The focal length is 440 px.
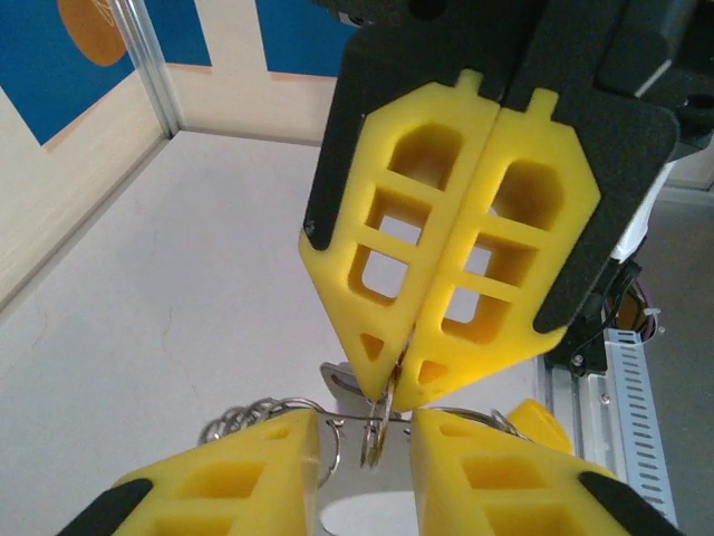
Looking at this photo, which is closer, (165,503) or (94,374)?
(165,503)

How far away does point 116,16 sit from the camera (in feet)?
2.451

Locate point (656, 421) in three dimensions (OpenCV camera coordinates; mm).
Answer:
(333, 172, 484)

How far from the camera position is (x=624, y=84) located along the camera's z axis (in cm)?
6.3

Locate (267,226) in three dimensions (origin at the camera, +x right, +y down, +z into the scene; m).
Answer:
(-0.146, -0.066, 0.708)

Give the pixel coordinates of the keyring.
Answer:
[338,442]

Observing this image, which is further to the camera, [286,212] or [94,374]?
[286,212]

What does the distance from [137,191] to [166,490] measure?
2.693 feet

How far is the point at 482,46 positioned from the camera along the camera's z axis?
0.067 metres

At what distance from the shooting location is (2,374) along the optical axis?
21.50 inches

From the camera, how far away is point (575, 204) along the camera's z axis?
2.74 inches

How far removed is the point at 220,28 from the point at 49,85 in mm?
285

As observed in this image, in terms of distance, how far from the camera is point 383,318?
0.084 metres

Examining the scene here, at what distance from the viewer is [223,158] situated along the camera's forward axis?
835mm

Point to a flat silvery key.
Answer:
[337,385]

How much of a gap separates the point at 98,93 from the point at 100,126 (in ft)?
0.180

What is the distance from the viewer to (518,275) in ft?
0.255

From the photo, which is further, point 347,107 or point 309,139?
point 309,139
